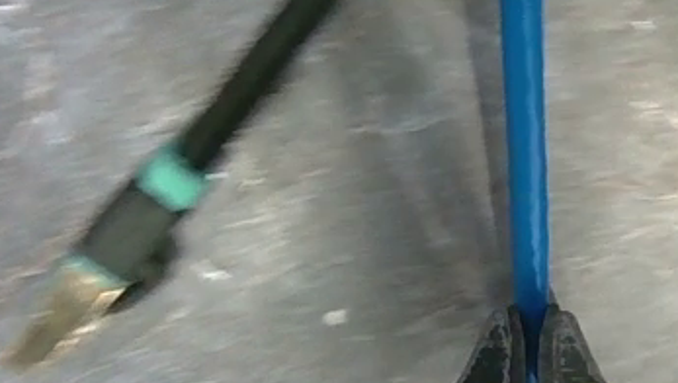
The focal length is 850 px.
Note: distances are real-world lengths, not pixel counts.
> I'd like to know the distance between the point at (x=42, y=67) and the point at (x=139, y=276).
About 3.5 centimeters
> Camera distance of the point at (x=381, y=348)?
About 15.2 centimeters
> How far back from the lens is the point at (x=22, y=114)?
About 14.7 centimeters
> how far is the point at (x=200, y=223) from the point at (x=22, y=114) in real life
About 3.1 centimeters
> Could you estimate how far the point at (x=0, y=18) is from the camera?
About 14.3 centimeters
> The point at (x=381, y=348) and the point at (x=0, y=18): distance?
About 7.9 centimeters
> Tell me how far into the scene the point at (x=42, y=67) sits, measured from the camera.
About 14.5 centimeters
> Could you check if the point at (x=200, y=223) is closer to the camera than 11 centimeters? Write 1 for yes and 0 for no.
0
